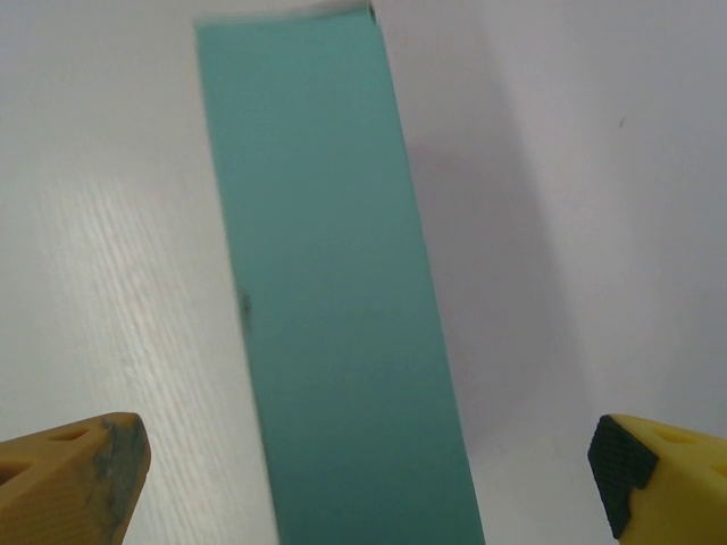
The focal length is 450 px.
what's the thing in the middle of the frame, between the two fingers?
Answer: a long teal box-like block
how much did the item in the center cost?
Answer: Can't tell its price from a photo.
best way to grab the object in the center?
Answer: Line the jaws up with its long sides and close gently across its narrow width, near the middle of its length.
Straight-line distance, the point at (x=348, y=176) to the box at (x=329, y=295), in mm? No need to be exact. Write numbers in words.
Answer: twenty-seven millimetres
